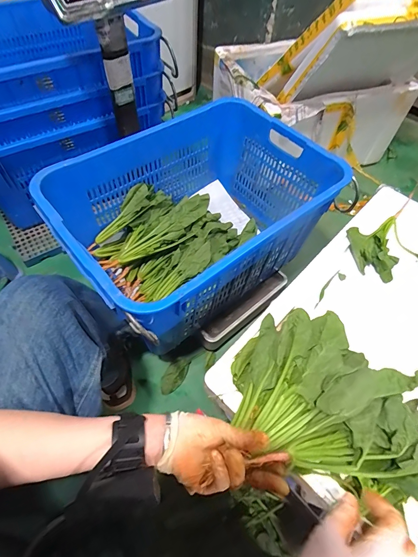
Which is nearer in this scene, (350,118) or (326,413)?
(326,413)

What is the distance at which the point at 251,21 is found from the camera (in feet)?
4.194

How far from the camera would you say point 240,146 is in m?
0.943

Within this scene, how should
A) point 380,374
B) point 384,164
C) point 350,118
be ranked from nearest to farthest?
point 380,374 → point 350,118 → point 384,164

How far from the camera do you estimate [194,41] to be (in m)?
1.399

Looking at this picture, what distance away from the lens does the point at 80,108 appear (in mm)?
807

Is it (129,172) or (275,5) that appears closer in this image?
(129,172)

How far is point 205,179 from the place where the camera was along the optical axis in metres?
0.995

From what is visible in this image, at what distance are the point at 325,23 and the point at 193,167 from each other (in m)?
0.486

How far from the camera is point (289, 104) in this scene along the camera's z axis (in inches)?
37.75

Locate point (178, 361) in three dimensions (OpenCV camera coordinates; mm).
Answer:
(-82, 220, 843)

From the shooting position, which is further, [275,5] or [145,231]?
[275,5]

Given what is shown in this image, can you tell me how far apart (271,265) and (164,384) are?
16.18 inches

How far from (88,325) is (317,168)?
62.9 cm

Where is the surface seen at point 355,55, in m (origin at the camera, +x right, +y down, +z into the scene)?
(0.389, -0.590, 0.844)

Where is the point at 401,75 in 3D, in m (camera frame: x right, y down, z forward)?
(0.642, -0.676, 1.061)

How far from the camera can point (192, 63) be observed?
4.718 feet

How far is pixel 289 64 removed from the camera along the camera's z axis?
0.964 meters

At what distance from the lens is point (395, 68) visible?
39.52 inches

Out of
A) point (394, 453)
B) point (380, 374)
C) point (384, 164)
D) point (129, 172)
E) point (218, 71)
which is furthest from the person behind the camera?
point (384, 164)

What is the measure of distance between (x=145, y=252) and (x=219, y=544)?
609mm

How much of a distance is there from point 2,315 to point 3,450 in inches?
5.54

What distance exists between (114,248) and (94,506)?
2.128ft
